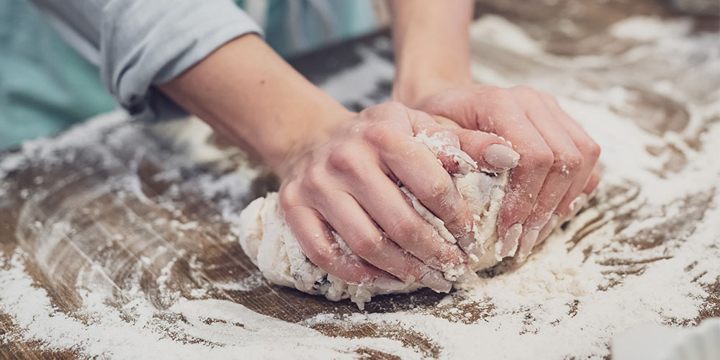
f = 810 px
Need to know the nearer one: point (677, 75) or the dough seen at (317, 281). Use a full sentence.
Weighing point (677, 75) against the dough seen at (317, 281) for camera distance, the nearer is the dough seen at (317, 281).
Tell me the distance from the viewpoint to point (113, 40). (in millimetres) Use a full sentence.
In camera coordinates, point (113, 40) has a depth of 756 millimetres.
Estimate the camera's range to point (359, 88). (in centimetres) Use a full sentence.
In camera coordinates, point (359, 88) has a depth of 99.6 centimetres.
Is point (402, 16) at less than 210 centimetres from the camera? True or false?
true
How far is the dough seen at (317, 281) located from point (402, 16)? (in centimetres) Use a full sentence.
The segment joining the dough seen at (317, 281) and point (402, 16) has a length of 36.4 centimetres.
